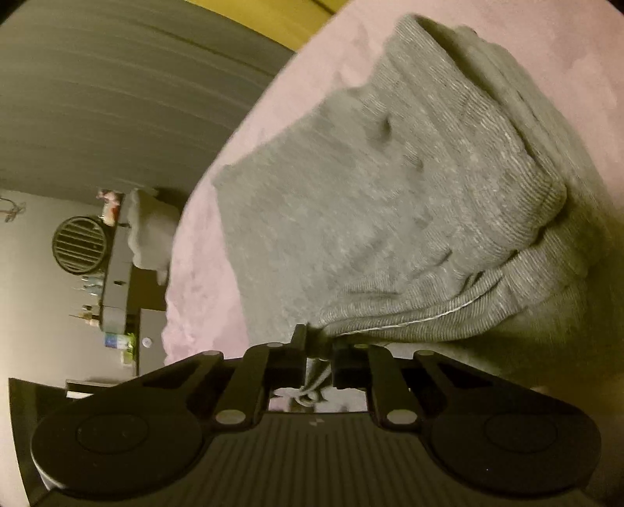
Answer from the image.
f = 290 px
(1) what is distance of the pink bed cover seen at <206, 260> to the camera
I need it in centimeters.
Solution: ~46.2 centimeters
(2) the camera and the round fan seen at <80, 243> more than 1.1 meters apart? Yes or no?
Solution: yes
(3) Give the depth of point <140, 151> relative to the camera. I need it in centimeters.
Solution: ~135.5 centimeters
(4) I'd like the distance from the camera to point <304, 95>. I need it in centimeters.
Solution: ~31.5 centimeters
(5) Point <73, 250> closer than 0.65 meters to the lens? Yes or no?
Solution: no
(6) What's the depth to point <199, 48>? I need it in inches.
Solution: ~35.0 inches
